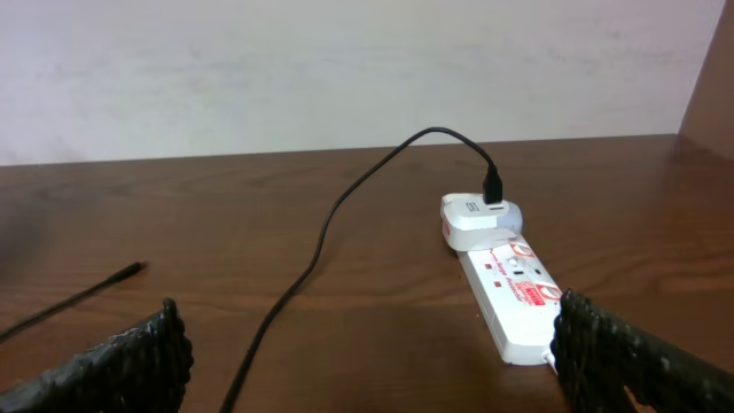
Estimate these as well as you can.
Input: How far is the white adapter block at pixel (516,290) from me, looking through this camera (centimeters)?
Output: 29.6 centimeters
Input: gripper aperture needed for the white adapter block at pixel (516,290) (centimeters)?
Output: 6.3 centimeters
